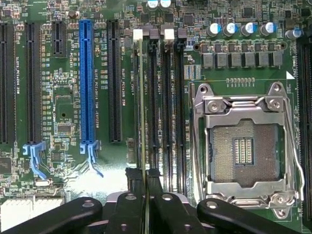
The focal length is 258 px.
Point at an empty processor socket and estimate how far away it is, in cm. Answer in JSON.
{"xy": [245, 150], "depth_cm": 19.1}
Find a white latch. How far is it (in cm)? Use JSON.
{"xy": [137, 34], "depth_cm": 17.8}
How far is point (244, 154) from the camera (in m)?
0.190
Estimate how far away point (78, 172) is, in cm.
19.4
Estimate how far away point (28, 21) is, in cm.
19.8
